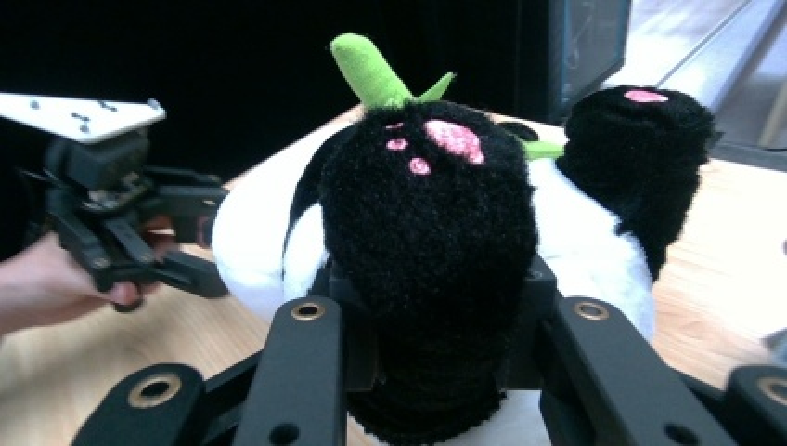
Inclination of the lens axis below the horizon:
39°
